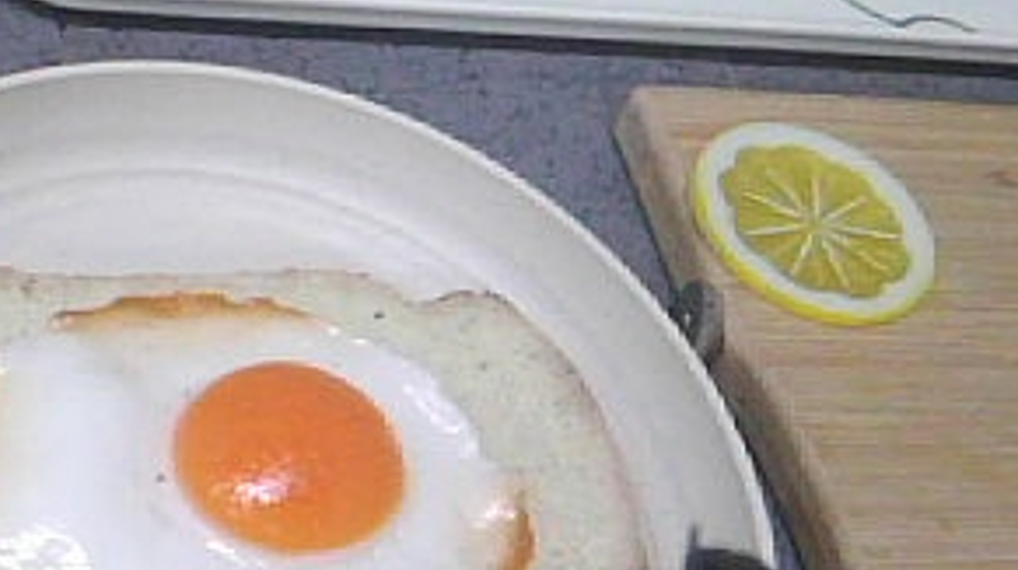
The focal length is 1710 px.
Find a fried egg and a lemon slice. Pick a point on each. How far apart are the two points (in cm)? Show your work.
Fried egg: at (232, 519), depth ≈ 29.4 cm
Lemon slice: at (799, 208), depth ≈ 39.4 cm
Difference across the image ≈ 13.9 cm
Depth difference = 39.4 − 29.4 = 10.0 cm
Distance = √(difference across the image² + depth difference²) = √(13.9² + 10.0²) = 17.1 cm
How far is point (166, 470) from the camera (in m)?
0.297
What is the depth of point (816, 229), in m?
0.390
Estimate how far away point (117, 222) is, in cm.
35.8
